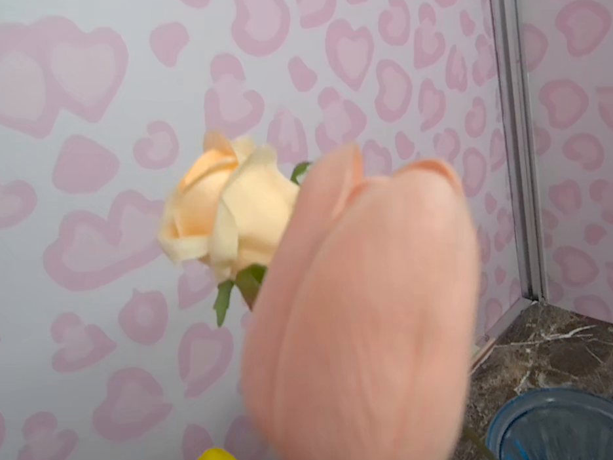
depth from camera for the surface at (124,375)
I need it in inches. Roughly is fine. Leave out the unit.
16
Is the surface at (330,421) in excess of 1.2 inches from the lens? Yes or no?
yes
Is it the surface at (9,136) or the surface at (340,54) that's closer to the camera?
surface at (9,136)
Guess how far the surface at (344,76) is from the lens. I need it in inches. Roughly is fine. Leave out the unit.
19
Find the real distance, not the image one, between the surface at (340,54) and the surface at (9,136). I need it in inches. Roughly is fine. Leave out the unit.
13
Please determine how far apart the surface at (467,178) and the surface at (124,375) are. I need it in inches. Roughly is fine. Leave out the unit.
20
